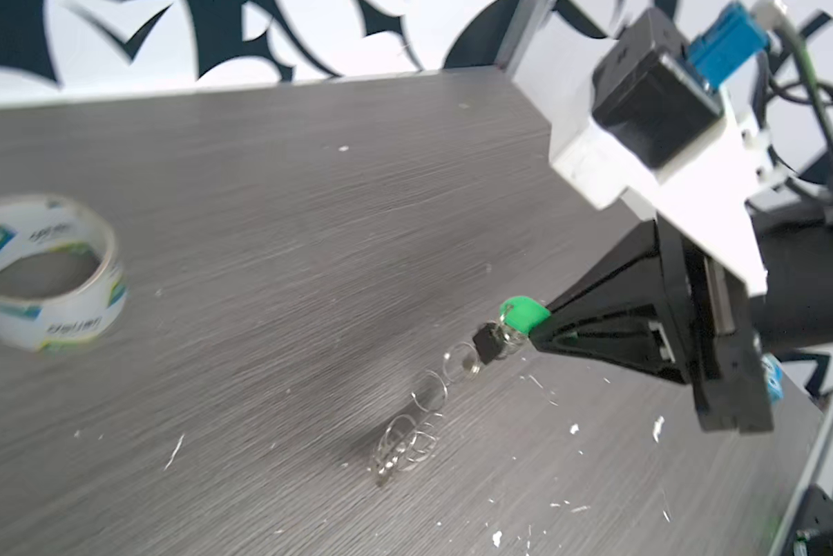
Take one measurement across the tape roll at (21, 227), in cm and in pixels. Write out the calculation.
True size ≈ 9.8 cm
Opposite edges: (18, 196), (47, 348)
Size in pixels = √((47 - 18)² + (348 - 196)²) = 155 px
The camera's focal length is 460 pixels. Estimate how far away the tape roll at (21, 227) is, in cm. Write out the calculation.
Depth = focal length × true size / size in pixels = 460 × 9.8 / 155 = 29.1 cm
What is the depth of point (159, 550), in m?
0.282
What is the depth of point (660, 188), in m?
0.153
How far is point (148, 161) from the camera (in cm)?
42.4
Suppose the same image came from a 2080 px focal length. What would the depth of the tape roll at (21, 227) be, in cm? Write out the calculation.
Depth = focal length × true size / size in pixels = 2080 × 9.8 / 155 = 131.5 cm
